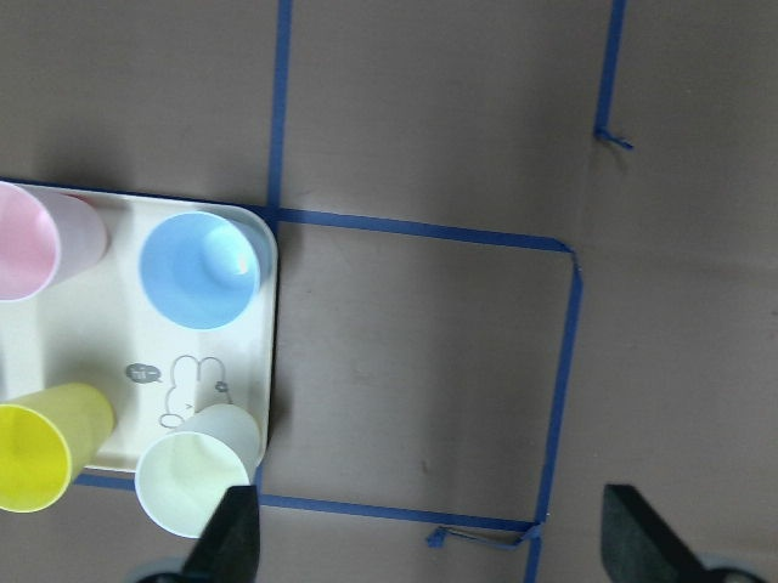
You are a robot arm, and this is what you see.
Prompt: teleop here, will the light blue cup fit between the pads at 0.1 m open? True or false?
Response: True

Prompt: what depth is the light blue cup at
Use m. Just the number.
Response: 0.424

